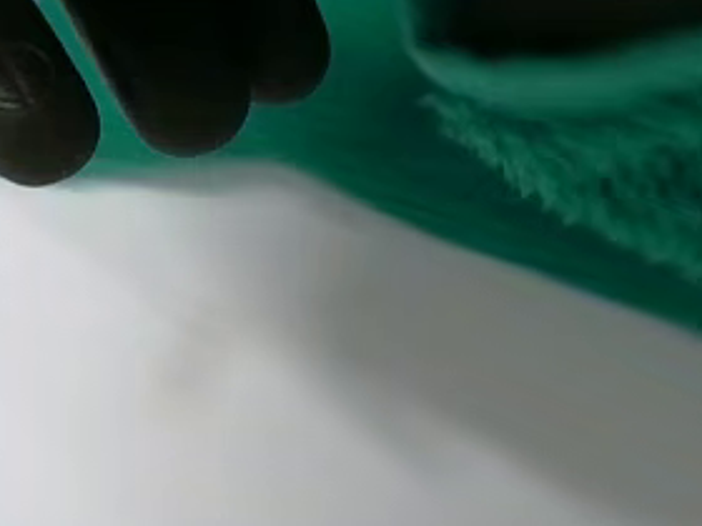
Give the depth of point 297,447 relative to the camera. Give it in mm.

It's roughly 264 millimetres from the lens.

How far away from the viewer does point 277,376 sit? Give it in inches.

I'd estimate 10.7 inches.

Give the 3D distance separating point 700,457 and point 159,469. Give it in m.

roughly 0.143 metres

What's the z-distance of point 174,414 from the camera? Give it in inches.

11.1 inches, roughly.

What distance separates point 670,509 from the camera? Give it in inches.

Approximately 8.6 inches.

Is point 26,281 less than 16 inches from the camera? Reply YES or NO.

YES

